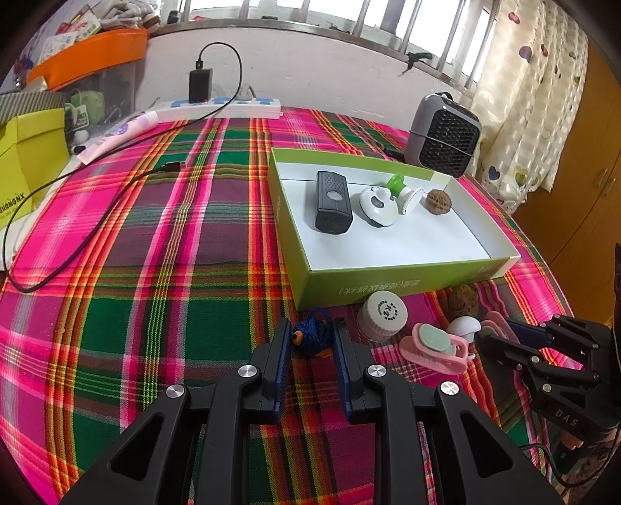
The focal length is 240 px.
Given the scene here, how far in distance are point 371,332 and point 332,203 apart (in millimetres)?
98

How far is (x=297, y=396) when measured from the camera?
0.107 m

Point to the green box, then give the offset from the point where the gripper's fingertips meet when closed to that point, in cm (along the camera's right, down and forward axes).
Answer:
(388, 281), offset (4.6, -2.4, 0.5)

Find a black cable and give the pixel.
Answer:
(101, 221)

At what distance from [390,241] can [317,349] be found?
123 millimetres

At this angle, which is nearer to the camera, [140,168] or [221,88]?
[140,168]

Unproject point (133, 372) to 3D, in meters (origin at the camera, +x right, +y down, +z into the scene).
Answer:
(-0.094, 0.058, 0.092)

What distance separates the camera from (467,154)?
0.286 meters

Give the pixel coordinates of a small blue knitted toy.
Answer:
(310, 340)

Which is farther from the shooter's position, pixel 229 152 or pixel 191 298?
pixel 229 152

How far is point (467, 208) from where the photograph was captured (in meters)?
0.250

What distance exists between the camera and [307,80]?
1.506ft

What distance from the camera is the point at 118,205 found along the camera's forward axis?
0.164 meters

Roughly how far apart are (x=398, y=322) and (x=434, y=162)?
29.1 centimetres

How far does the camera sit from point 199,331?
11.7cm

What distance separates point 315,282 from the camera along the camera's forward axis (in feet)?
0.385

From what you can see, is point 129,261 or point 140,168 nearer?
point 129,261

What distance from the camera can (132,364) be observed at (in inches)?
3.72

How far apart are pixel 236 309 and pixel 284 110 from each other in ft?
1.483

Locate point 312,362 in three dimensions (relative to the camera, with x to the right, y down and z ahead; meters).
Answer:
(0.001, 0.053, 0.120)
